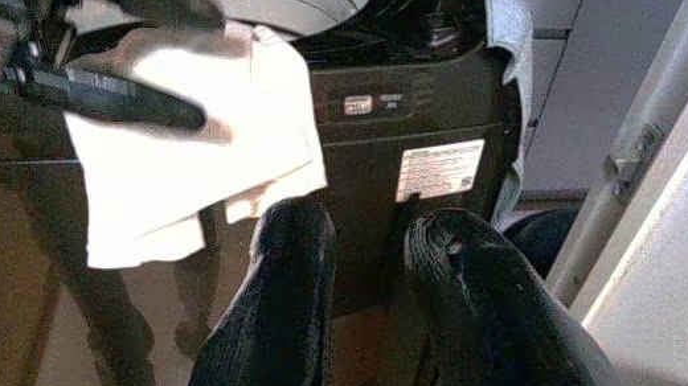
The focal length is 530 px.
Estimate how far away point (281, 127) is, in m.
0.333
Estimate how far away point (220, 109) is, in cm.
32.4
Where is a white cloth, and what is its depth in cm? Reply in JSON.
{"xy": [257, 154], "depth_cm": 33.0}
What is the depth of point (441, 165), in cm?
39.8
